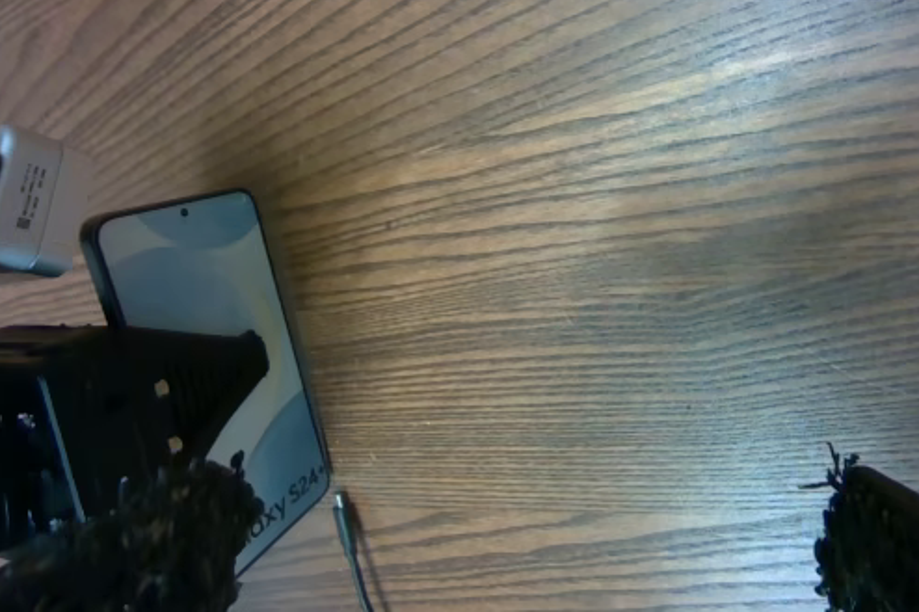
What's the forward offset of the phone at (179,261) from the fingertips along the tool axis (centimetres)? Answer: Something like 14 centimetres.
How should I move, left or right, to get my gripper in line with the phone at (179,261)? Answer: Going by the photo, left.
